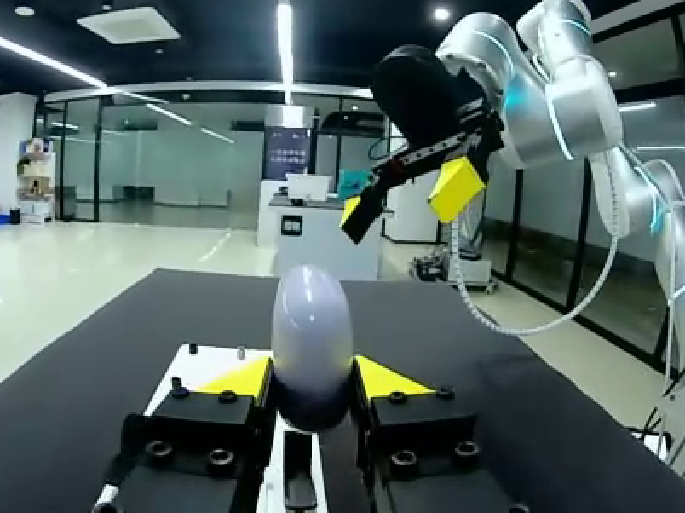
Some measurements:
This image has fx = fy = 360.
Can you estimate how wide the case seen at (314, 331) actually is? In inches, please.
1

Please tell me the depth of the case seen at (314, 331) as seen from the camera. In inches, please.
4

